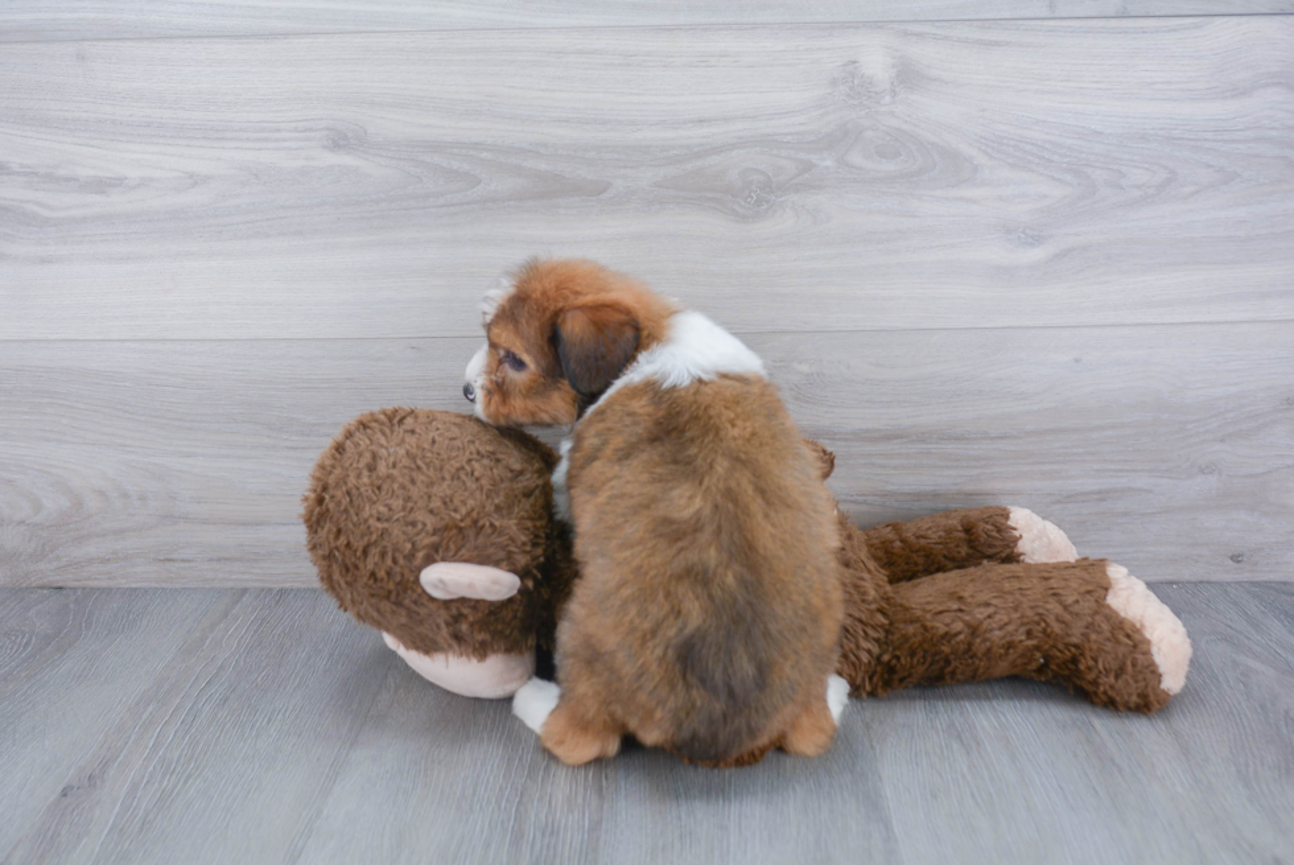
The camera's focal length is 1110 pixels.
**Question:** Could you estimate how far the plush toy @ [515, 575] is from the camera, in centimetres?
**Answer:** 57.5

